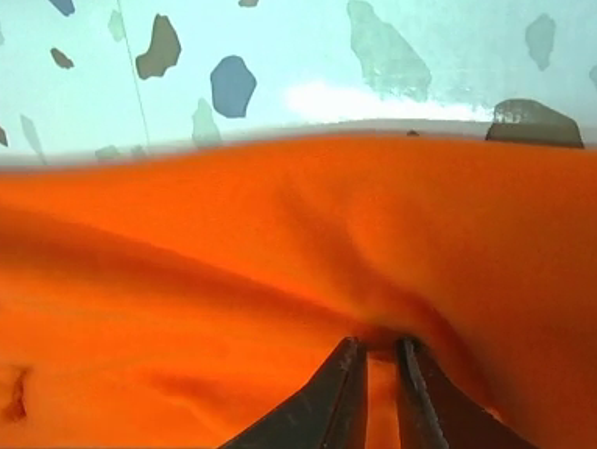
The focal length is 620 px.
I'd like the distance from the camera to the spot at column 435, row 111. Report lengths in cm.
The depth is 11.6cm.
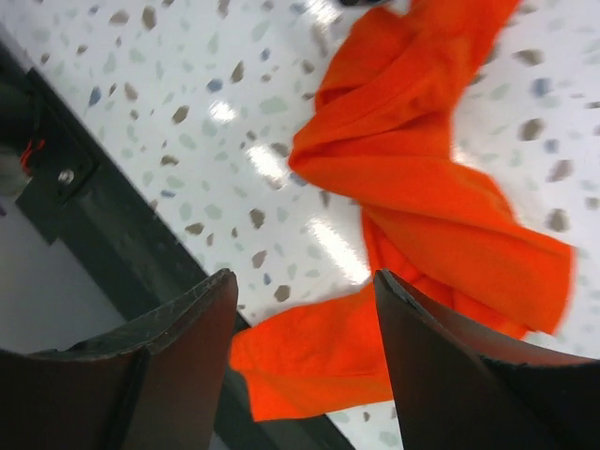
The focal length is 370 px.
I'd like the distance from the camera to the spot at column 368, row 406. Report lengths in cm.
The depth is 35.9cm.
